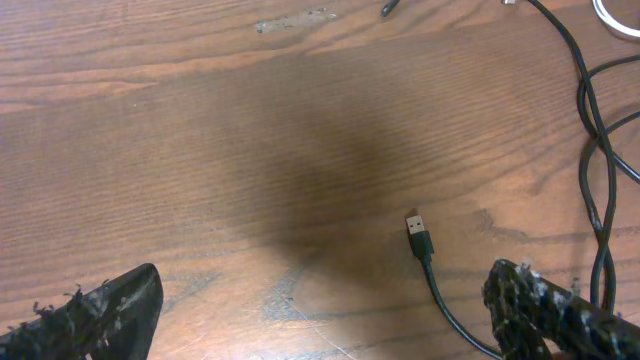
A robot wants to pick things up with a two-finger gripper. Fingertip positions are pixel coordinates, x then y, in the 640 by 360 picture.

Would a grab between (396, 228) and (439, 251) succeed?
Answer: No

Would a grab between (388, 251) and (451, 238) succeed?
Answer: Yes

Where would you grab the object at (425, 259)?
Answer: [[399, 247], [439, 239]]

